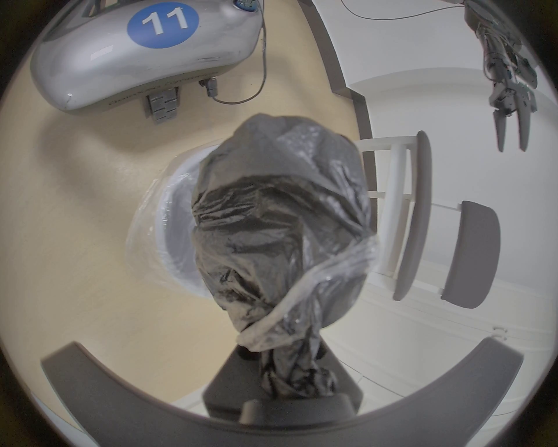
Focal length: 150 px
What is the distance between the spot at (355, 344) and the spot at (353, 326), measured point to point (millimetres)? Around 94 millimetres.
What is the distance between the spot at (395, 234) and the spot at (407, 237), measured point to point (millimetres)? Around 24 millimetres.
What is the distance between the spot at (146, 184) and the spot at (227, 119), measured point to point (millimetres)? Around 283 millimetres.
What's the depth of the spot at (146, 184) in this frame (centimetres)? Around 28.0 centimetres.
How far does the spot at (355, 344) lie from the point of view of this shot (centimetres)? Around 49.5 centimetres.
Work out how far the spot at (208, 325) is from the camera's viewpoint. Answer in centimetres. Around 43.6 centimetres.
